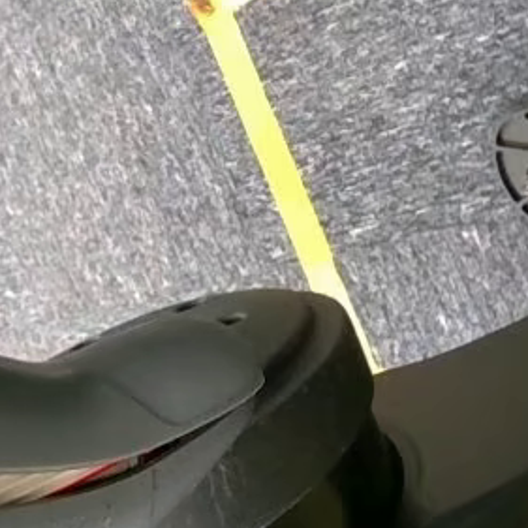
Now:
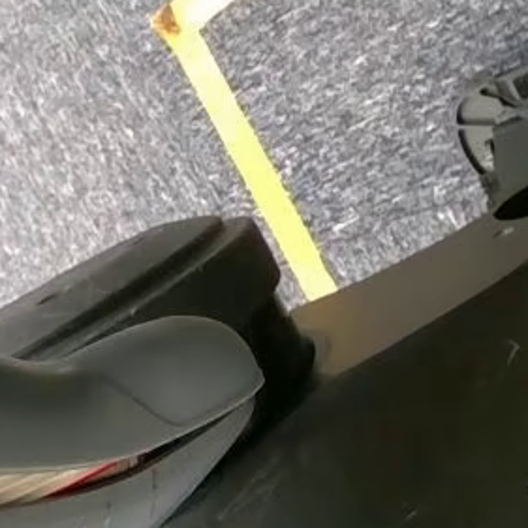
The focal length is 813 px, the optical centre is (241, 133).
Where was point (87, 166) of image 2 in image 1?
[100, 136]
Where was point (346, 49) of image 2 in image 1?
[387, 52]
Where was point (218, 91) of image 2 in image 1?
[247, 78]
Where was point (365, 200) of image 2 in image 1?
[387, 208]
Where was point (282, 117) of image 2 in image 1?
[311, 113]
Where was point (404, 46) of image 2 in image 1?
[449, 56]
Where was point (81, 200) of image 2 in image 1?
[91, 170]
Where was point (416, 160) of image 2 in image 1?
[446, 175]
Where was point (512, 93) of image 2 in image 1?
out of view
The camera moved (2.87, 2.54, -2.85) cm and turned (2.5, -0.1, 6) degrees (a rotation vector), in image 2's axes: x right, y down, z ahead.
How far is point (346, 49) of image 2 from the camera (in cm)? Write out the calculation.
Match in image 1: (387, 52)
Lens distortion: small
Corrected for the turn = (387, 52) rotated by (-2.5, 0.1, -6) degrees = (381, 73)
Disparity in x = 381 − 346 = 35 px
Pixels from centre = 381 − 241 = 140 px
Depth = (focal length × move right − pixels from centre × move ahead) / disparity = (813 × 2.87 − 140 × (-2.85)) / 35 = (2333.31 − (-399)) / 35 = 2732.31 / 35 = 78.1 cm
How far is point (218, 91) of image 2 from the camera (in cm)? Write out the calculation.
Match in image 1: (247, 78)
Lens distortion: small
Corrected for the turn = (247, 78) rotated by (-2.5, 0.1, -6) degrees = (244, 113)
Disparity in x = 244 − 218 = 26 px
Pixels from centre = 244 − 241 = 3 px
Depth = (focal length × move right − pixels from centre × move ahead) / disparity = (813 × 2.87 − 3 × (-2.85)) / 26 = (2333.31 − (-8.55)) / 26 = 2341.86 / 26 = 90.1 cm
